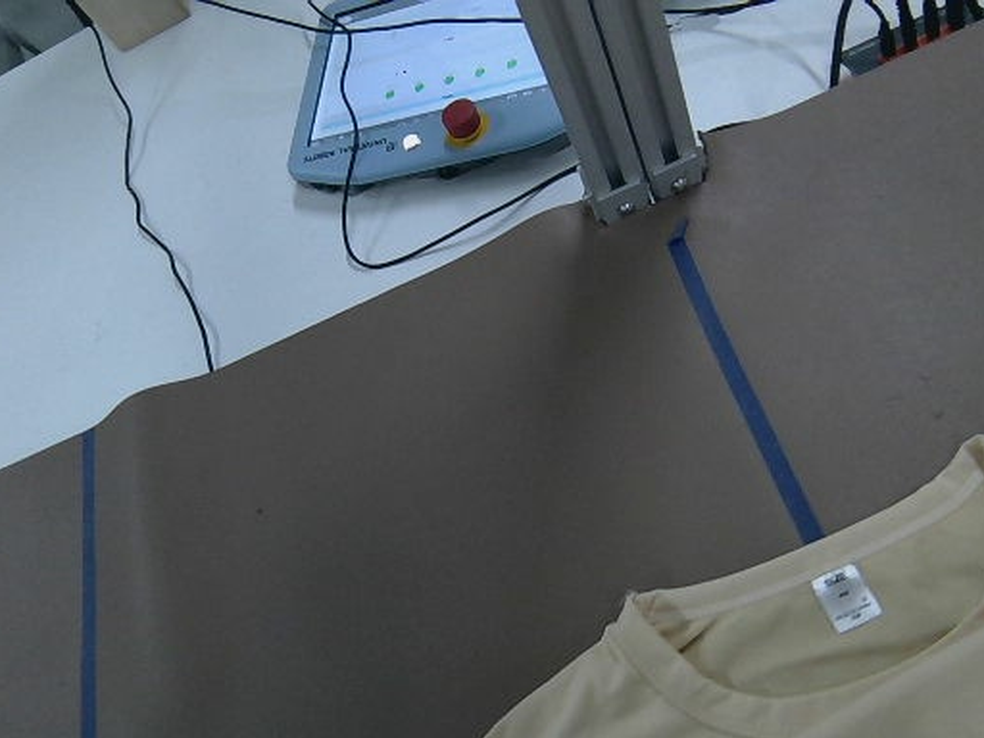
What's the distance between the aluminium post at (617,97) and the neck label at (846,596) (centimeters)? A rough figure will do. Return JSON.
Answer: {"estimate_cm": 26}
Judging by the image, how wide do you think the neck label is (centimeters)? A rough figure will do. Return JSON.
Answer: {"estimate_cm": 2}
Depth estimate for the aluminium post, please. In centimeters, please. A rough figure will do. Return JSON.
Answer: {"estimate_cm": 44}
